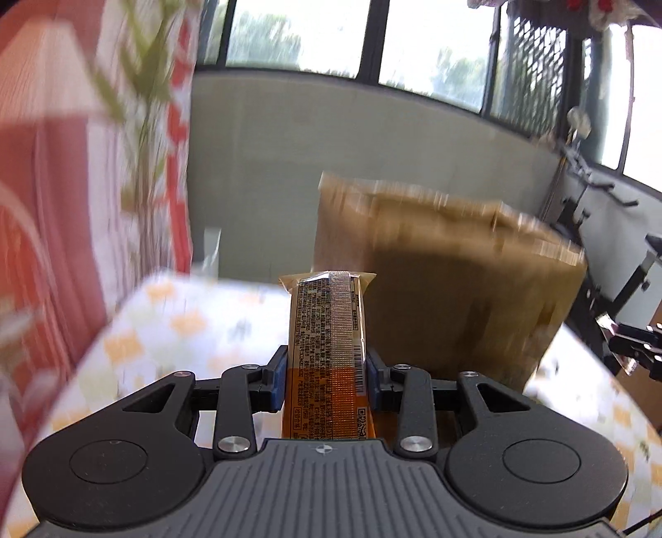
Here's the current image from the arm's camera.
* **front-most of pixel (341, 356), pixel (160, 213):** pixel (341, 356)
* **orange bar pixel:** (327, 352)
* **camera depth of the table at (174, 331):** 0.417 m
